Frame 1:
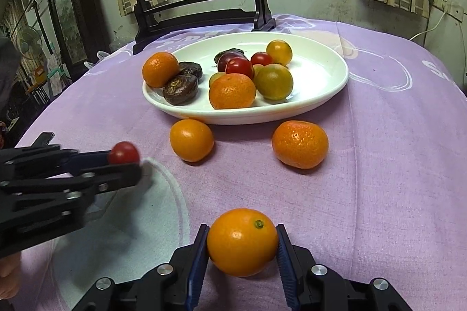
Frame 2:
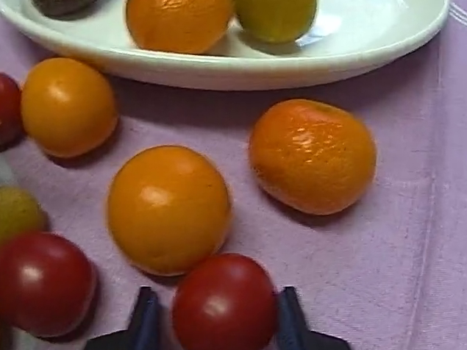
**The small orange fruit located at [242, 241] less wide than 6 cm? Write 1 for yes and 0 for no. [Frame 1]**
1

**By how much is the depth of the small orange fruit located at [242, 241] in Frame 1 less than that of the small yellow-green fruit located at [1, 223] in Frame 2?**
3.2 cm

